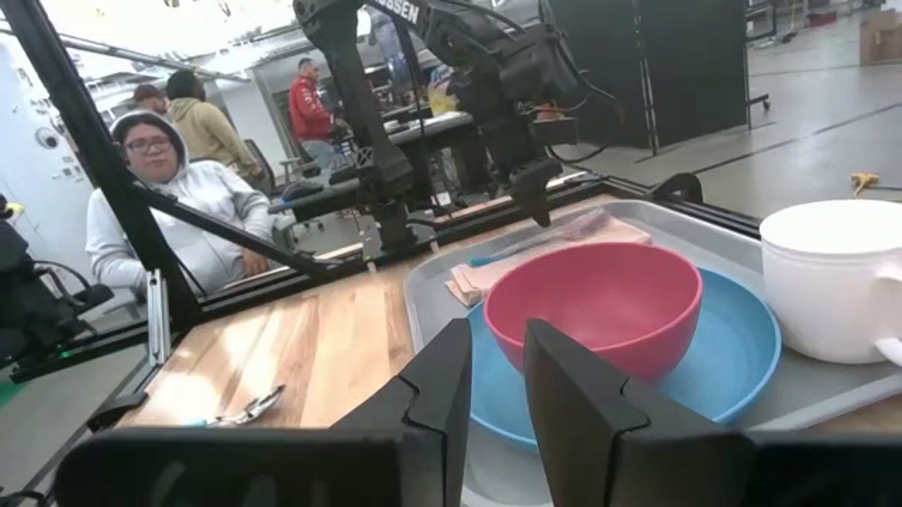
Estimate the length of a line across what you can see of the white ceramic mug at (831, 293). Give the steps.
True size ~ 11.1 cm
Endpoints: (831, 202), (831, 361)
Size in pixels = 361 - 202 = 159 px
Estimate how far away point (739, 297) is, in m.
0.354
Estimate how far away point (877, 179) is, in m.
2.387
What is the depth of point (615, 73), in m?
3.745
